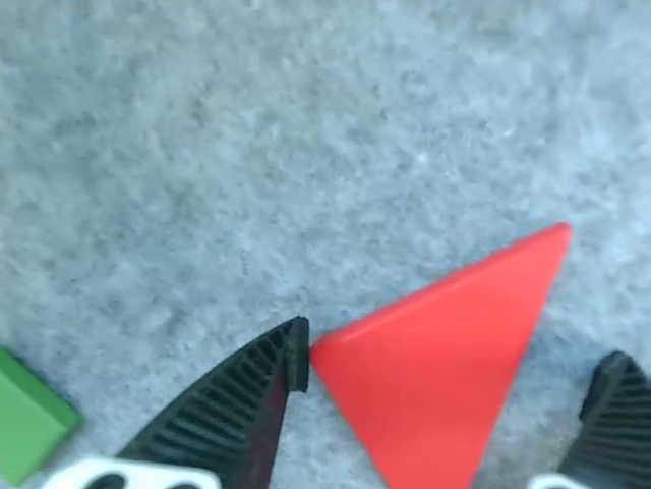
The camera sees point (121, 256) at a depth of 13.1 centimeters.
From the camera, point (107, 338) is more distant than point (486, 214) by 3.3 centimeters.
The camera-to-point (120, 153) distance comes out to 12.4 centimeters.
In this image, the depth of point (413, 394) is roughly 11.7 centimeters.
